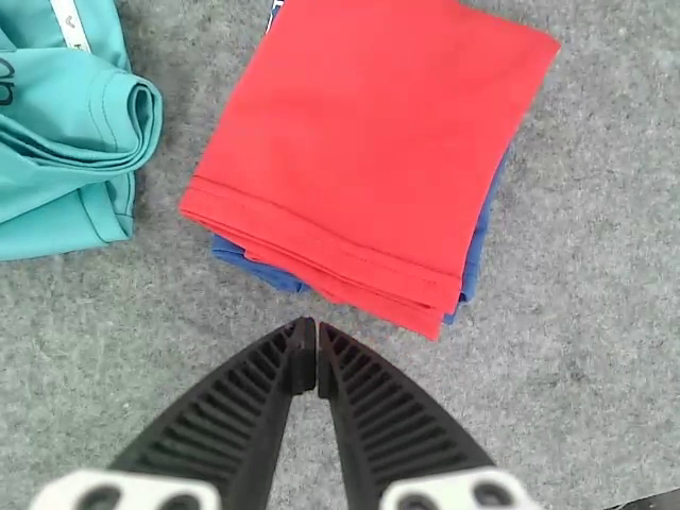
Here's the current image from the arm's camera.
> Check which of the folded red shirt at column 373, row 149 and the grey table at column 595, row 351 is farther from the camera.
the grey table
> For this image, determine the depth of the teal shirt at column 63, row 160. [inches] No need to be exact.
9 inches
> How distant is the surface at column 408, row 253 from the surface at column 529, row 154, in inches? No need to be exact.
5 inches
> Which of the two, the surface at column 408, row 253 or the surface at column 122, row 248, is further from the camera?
the surface at column 122, row 248
